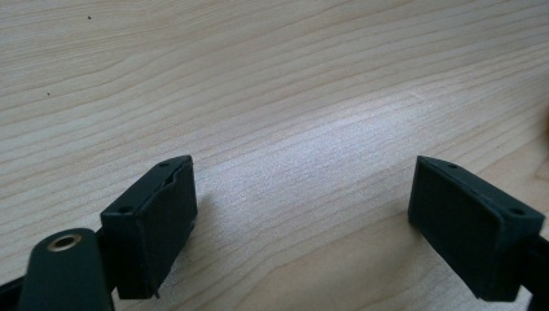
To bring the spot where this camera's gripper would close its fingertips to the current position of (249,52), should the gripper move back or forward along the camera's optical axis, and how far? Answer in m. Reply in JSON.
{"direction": "forward", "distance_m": 0.030}

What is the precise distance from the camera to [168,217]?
7.3 cm

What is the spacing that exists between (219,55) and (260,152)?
0.061 m

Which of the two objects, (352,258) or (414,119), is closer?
(352,258)

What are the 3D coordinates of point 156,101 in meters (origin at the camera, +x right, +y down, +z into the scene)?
(-0.054, -0.025, 0.129)

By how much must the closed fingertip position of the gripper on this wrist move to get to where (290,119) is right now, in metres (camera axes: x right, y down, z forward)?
(-0.003, -0.023, 0.010)

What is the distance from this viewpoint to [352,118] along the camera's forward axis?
0.124 meters

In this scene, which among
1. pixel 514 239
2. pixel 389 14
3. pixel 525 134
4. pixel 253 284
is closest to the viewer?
pixel 514 239

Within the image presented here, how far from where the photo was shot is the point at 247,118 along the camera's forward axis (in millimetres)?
124

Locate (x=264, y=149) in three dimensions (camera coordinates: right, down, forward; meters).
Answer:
(-0.004, -0.003, 0.117)

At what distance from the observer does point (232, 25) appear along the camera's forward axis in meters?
0.153

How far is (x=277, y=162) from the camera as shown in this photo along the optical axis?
0.114 metres

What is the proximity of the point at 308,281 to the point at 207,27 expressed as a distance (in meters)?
0.135

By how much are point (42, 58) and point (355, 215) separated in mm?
169

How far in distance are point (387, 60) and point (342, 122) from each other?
4.7cm

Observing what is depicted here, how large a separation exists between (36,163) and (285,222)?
0.104 m

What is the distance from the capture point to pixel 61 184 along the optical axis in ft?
0.358

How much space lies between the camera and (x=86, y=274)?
5.0 cm

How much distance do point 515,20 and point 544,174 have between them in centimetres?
9.7

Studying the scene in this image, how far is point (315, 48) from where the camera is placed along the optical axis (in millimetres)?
144

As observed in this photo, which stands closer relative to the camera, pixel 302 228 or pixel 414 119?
pixel 302 228

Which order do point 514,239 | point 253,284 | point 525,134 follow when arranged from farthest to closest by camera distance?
point 525,134 > point 253,284 > point 514,239

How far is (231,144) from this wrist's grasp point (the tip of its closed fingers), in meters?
0.031

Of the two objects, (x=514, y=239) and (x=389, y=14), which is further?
(x=389, y=14)

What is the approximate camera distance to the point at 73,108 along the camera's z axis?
12.7 cm

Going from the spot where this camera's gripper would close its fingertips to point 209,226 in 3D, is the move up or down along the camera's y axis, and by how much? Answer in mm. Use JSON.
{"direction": "down", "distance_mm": 18}

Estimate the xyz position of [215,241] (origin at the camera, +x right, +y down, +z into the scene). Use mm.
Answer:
(-21, 30, 99)
